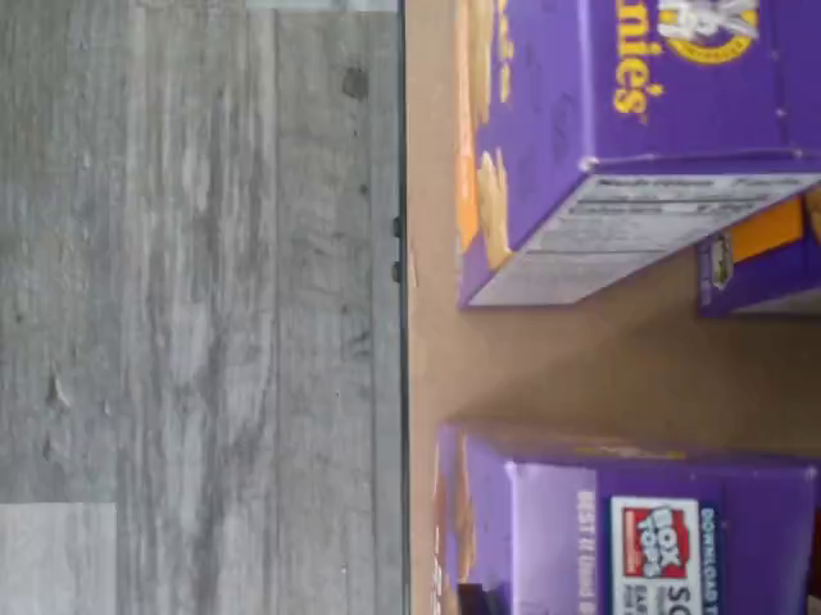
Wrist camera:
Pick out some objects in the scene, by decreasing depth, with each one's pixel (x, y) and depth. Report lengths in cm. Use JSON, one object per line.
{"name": "purple cardboard box", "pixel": [769, 263], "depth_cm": 26.8}
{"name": "purple cardboard box", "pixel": [599, 141], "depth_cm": 12.5}

